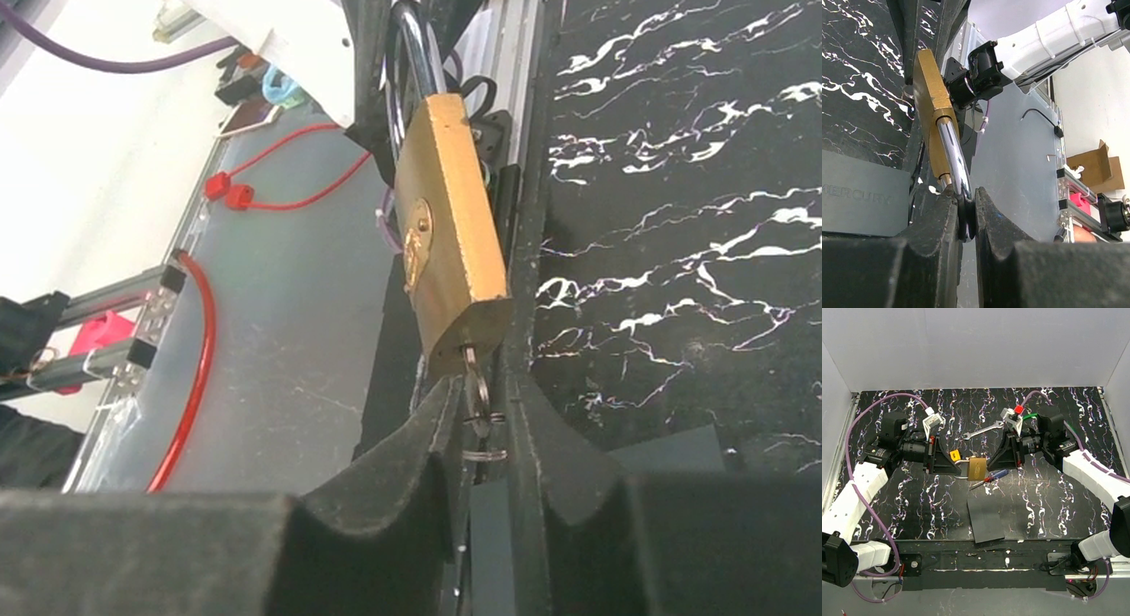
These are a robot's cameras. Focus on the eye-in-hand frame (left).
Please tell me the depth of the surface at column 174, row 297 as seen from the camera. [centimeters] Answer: The surface at column 174, row 297 sits about 86.5 cm away.
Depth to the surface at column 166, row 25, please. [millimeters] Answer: That's 1380 mm.
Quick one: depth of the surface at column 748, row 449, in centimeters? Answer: About 32.6 cm.
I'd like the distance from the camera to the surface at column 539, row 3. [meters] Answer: Maybe 0.678 m.
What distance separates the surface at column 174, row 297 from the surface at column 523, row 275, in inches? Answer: About 21.3 in.
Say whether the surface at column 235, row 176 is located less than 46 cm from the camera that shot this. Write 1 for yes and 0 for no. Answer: 0
